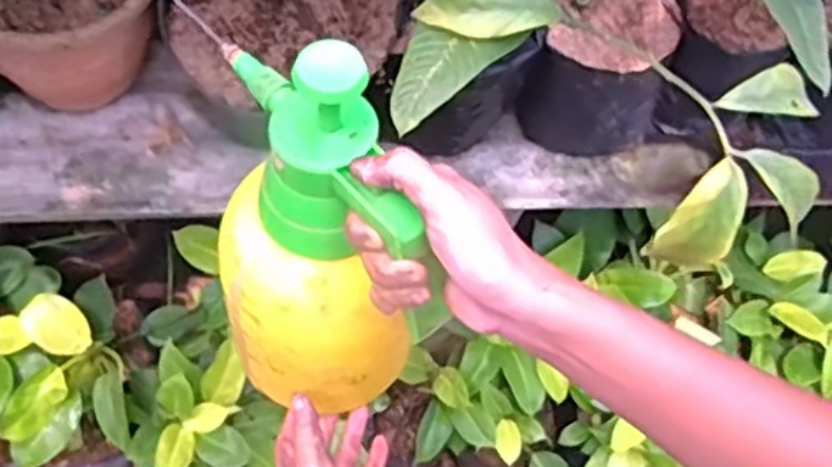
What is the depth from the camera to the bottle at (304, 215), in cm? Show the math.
Edges: (248, 53), (323, 414)
Real size parallel to the image plane ≈ 21.1 cm
Size in the image = √((323 - 248)² + (414 - 53)²) = 369 px
Focal length ≈ 850 px
Distance = focal length × real size / size in the image = 850 × 21.1 / 369 = 48.6 cm
